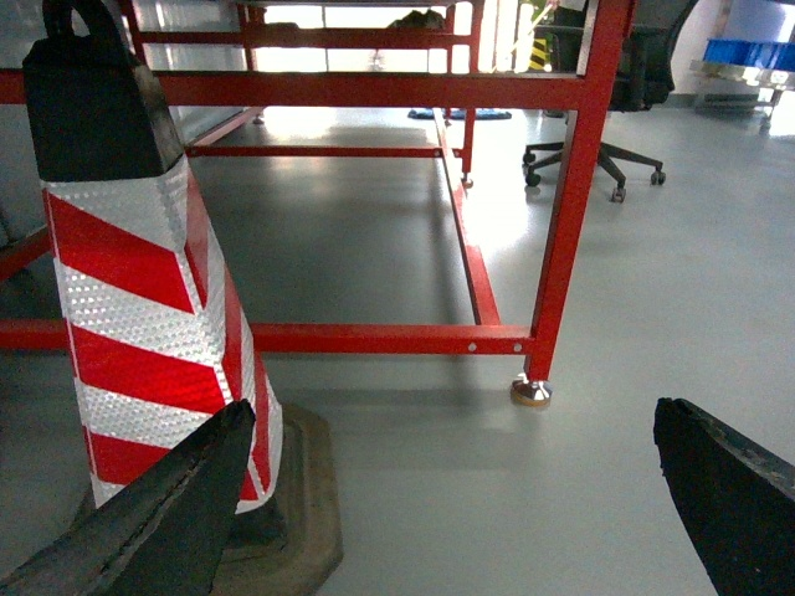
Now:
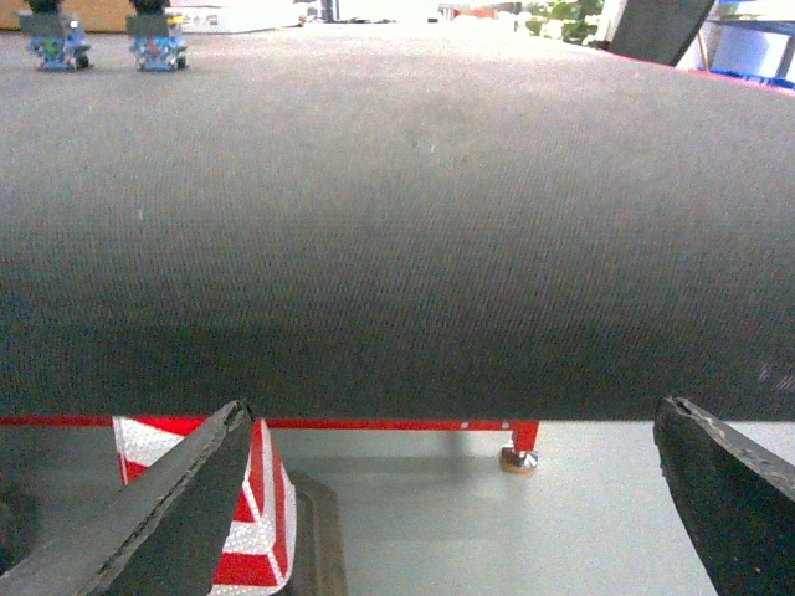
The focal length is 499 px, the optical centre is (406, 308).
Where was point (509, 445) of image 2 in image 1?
[521, 376]
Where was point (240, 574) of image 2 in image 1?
hidden
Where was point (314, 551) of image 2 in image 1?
[302, 477]
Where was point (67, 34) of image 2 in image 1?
out of view
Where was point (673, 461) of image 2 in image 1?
on the gripper
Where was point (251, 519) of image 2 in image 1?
hidden
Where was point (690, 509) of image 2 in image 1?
on the gripper
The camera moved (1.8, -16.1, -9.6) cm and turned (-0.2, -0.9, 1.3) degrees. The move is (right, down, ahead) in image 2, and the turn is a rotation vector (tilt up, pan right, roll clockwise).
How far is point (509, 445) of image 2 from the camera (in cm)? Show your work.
In image 1: (521, 376)
Lens distortion: small
With the camera's turn undone = (521, 376) rotated by (0.2, 0.9, -1.3) degrees = (531, 372)
Parallax in y = 372 - 445 = -73 px
Pixels from centre = 372 - 308 = 64 px
Depth = (focal length × move down - pixels from centre × move ahead) / parallax = (499 × (-16.1) - 64 × (-9.6)) / (-73) = (-8033.9 - (-614.4)) / (-73) = -7419.5 / (-73) = 101.6 cm
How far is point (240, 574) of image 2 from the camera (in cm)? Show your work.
In image 1: hidden, so can't triangulate
Depth by eye ≈ 70.1 cm
